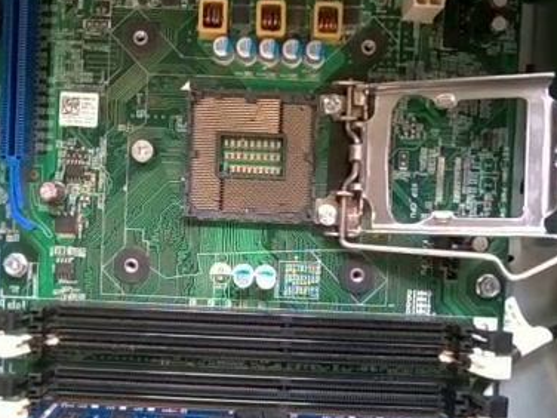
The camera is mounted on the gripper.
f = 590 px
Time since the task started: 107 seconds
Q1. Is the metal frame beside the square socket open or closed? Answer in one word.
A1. Open

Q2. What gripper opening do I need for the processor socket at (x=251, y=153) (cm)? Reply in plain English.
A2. The processor socket at (x=251, y=153) is approximately 4.0 cm in width.

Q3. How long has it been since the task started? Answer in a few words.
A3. 107 seconds

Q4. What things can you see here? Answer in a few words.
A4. Green circuit board, processor socket, metal frame, memory slots, capacitors, screws

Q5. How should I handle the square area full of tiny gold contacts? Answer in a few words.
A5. Avoid touching the delicate contacts

